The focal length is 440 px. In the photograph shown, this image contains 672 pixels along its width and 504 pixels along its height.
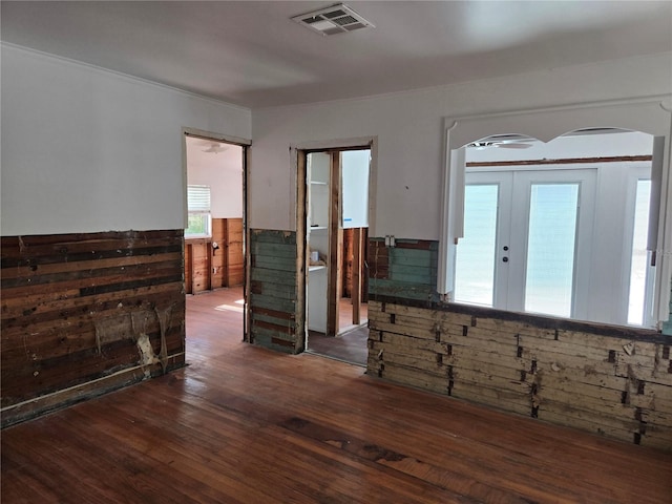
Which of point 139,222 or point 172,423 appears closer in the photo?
point 172,423

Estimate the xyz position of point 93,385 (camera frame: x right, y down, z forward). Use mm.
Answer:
(-1829, 1012, 3340)

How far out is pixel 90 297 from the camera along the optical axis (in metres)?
3.29

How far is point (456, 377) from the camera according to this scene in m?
3.45

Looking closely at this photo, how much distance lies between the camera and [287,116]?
4.29 m

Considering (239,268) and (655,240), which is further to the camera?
(239,268)

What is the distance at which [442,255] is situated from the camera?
3.45 metres

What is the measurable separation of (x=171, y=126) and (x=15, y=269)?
1.63 meters

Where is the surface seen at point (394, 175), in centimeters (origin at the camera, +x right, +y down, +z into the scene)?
(48, -63, 368)

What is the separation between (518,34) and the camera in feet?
7.90

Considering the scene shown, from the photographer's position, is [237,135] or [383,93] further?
[237,135]

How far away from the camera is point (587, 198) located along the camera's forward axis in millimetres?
4984

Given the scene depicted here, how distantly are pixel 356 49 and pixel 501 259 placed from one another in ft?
12.3

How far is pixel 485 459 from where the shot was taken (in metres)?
2.61

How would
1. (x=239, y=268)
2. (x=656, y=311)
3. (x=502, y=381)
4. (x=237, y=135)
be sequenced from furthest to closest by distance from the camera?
(x=239, y=268)
(x=237, y=135)
(x=502, y=381)
(x=656, y=311)

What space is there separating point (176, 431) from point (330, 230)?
2.83 m

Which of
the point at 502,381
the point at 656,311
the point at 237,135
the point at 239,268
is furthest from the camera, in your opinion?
the point at 239,268

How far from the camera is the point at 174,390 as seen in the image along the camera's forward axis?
3.51m

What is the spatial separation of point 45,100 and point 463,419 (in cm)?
358

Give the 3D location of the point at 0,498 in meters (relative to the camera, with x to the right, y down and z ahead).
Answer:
(-1.66, 1.22, 2.19)

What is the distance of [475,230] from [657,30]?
3.58 m

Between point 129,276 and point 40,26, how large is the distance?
1.80 meters

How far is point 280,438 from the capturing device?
2.78 m
